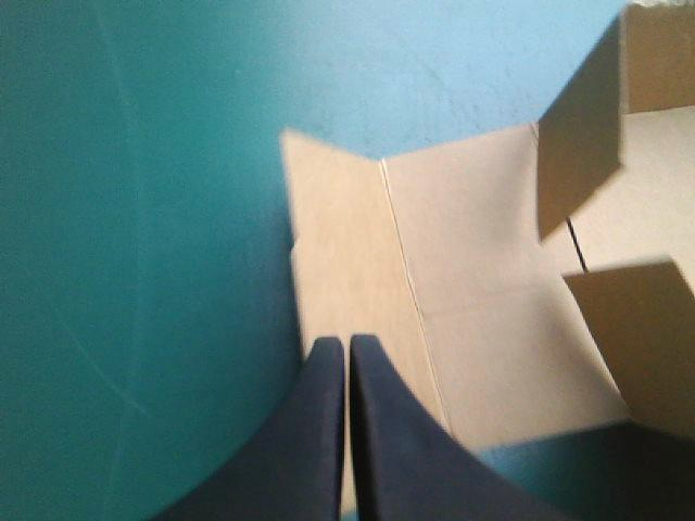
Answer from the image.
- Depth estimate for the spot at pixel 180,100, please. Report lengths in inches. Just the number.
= 14.1
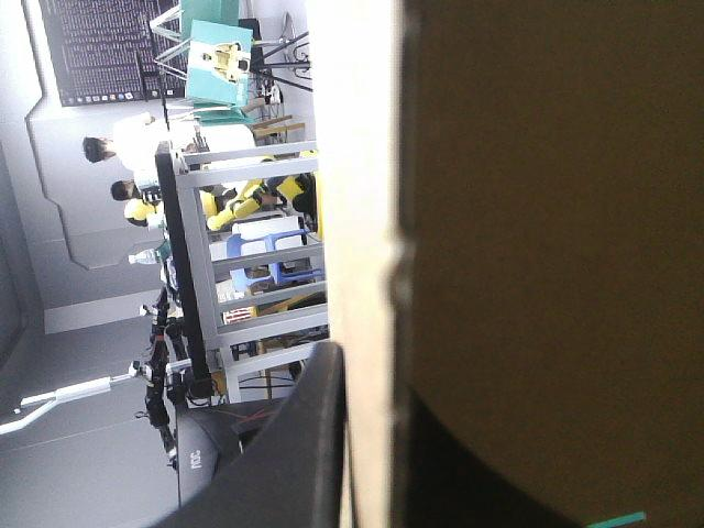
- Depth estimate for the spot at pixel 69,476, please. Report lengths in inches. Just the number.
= 118.2
